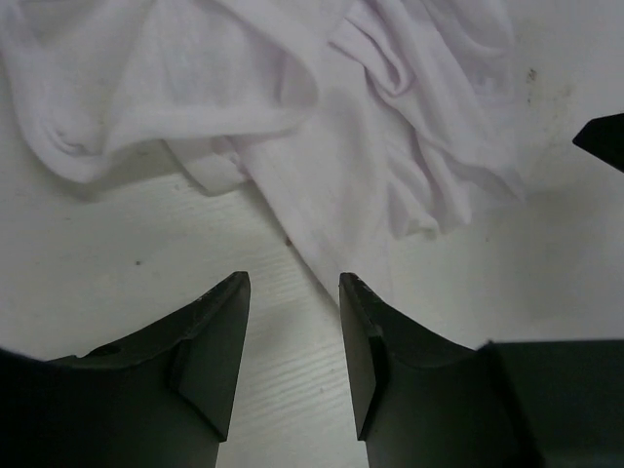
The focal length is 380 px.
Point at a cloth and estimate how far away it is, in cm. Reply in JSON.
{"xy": [363, 111], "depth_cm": 20.7}
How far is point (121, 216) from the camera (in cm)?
16.7
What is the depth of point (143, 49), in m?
0.173
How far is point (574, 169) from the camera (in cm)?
25.7
